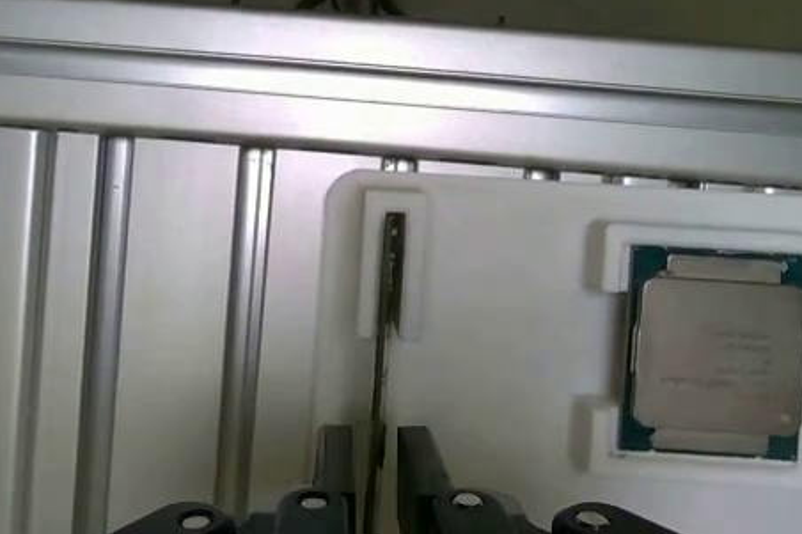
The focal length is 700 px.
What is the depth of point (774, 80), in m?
0.194
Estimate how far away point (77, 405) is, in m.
0.196
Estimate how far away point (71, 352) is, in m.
0.196
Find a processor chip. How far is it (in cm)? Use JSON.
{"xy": [719, 320], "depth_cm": 17.3}
